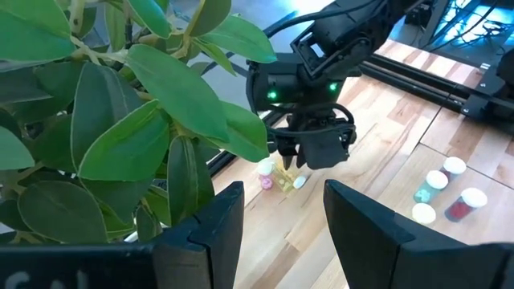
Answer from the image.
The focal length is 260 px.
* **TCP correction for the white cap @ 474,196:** 28.0 centimetres to the right, then 12.7 centimetres down.
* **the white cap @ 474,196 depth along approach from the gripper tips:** 21.0 centimetres.
